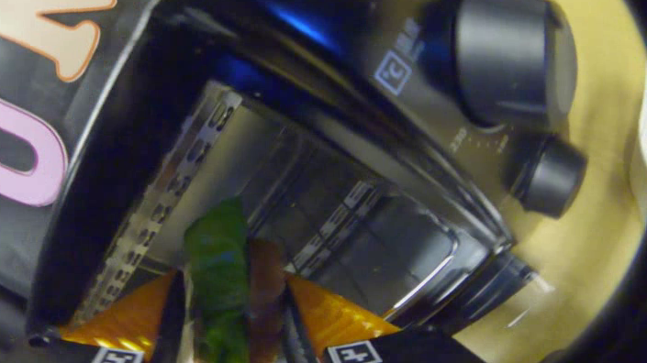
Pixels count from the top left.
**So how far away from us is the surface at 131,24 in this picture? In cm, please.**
37.1 cm

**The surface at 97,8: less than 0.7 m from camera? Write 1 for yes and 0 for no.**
1

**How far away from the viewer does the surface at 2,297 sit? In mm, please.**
387 mm

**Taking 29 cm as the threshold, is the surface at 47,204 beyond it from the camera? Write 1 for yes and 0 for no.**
1

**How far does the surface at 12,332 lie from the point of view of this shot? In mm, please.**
345 mm

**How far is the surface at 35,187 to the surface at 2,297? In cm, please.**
43.1 cm

